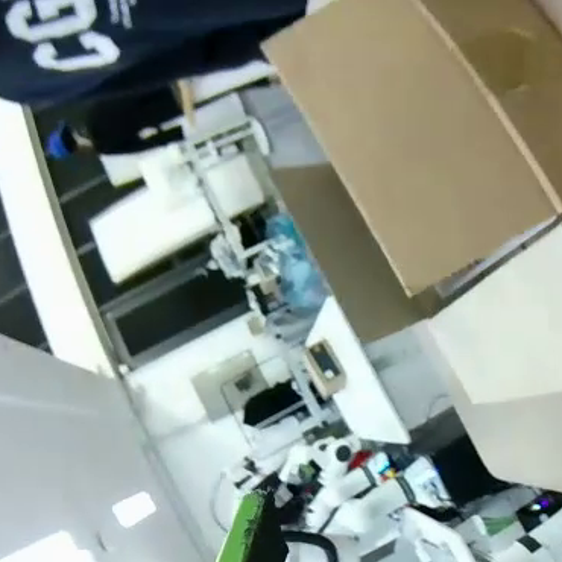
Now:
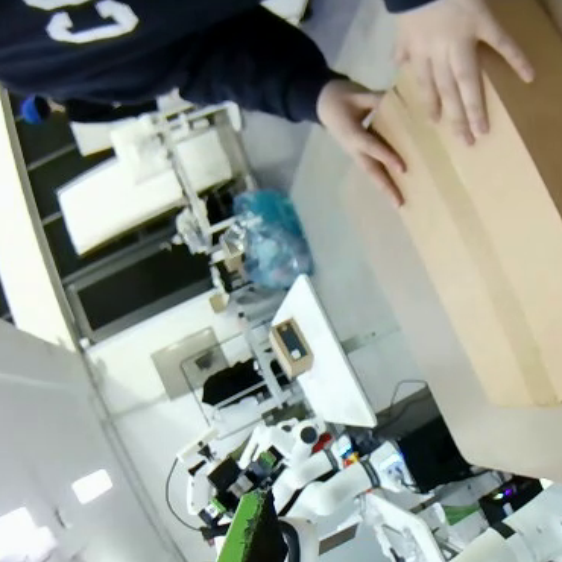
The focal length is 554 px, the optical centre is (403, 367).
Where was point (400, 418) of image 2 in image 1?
[435, 433]
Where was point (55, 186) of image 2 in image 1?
[87, 216]
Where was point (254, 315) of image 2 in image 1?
[291, 336]
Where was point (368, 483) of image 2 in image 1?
[404, 499]
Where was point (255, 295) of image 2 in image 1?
[291, 316]
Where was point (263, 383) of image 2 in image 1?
[302, 403]
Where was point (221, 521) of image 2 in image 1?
hidden
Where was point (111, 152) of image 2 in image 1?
[141, 182]
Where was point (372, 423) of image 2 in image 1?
[406, 438]
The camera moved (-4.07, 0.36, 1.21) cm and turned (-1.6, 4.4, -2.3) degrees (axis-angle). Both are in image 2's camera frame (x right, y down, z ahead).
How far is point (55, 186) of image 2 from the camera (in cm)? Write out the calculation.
Same point in image 1: (87, 216)
Lens distortion: too large to triangulate
Depth ≈ 435.8 cm
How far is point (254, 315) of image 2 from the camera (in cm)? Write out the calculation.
Same point in image 1: (291, 336)
Lens distortion: small
With the camera's turn undone = (291, 336) rotated by (1.6, -4.4, 2.3) degrees = (247, 314)
Shift in x = 247 − 254 = -7 px, too small to triangulate
Depth ≈ 493.6 cm
